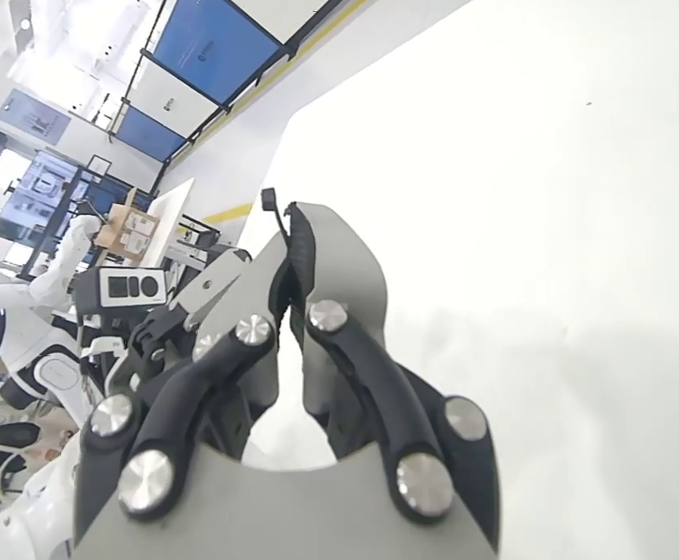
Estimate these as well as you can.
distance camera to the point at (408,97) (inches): 17.8
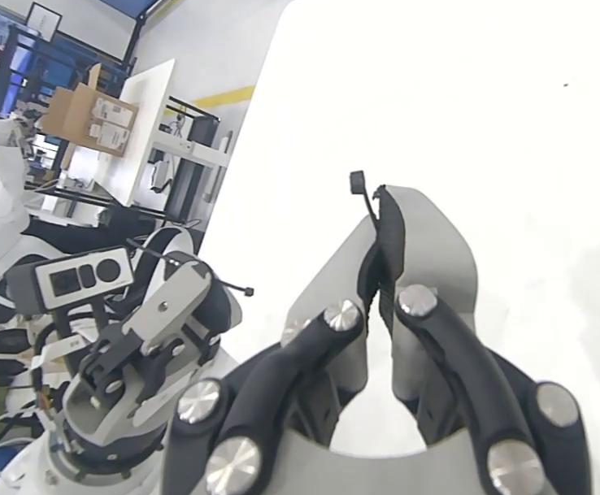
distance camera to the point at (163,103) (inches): 57.9
